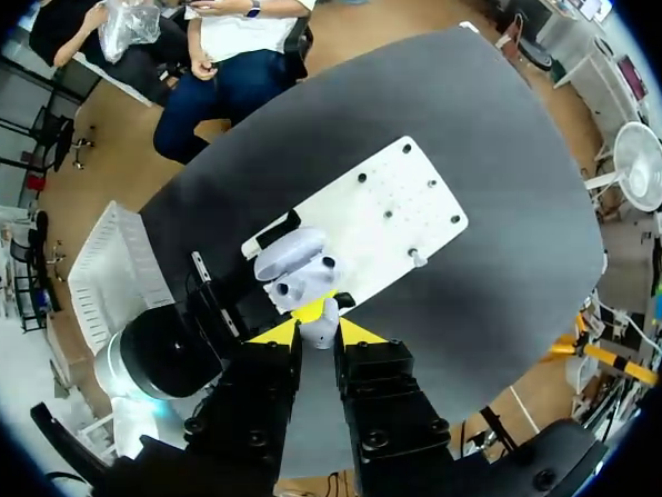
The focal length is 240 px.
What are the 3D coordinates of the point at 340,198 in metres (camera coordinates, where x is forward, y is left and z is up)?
(0.313, -0.013, 0.067)

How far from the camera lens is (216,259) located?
13.26 inches

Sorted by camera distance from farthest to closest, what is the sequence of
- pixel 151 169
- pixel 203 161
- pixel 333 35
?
pixel 151 169
pixel 333 35
pixel 203 161

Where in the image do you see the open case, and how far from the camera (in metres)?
[298, 267], 0.140 metres

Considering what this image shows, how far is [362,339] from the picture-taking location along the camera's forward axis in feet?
0.31

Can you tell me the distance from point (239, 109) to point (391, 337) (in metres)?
0.74

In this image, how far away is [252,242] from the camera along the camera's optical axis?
0.32 metres

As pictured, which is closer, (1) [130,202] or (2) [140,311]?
(2) [140,311]

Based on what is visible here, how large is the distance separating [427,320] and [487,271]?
120 mm

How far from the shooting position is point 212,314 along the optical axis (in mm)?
165

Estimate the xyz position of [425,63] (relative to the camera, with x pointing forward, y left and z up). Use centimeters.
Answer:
(30.3, -17.6, 33.2)

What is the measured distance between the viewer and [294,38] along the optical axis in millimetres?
518

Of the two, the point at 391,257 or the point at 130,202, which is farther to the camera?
the point at 130,202

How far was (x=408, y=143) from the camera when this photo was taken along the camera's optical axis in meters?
0.29

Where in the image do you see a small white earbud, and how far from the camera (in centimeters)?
(317, 334), 10.6 centimeters

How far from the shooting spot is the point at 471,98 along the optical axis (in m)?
0.30

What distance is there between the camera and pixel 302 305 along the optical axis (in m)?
0.14

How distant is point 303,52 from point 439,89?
534mm

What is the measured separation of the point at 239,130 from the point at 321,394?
0.45m
